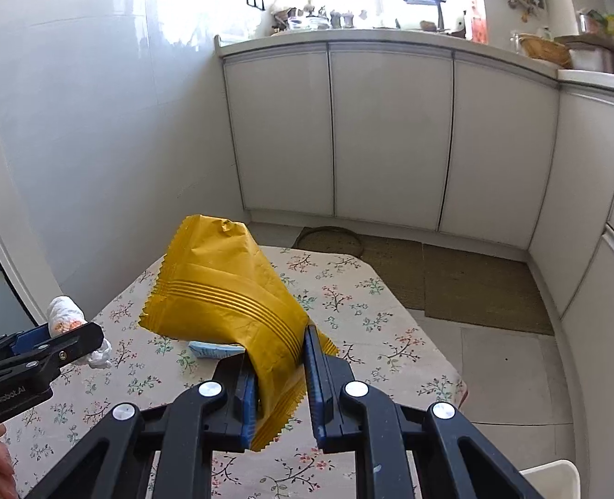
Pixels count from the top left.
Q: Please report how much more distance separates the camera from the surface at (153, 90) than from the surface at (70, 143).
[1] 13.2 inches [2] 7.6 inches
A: 2
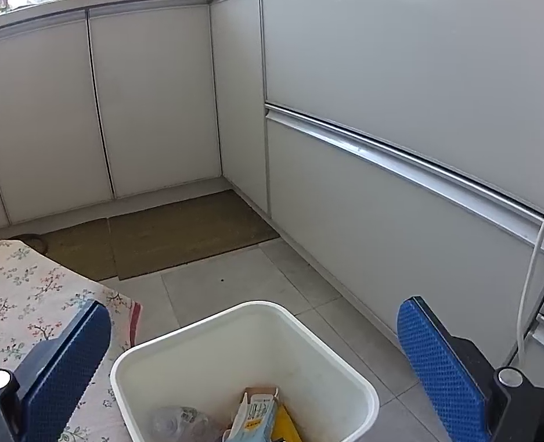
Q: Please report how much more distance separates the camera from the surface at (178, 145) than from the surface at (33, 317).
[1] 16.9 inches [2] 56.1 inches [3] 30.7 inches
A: 3
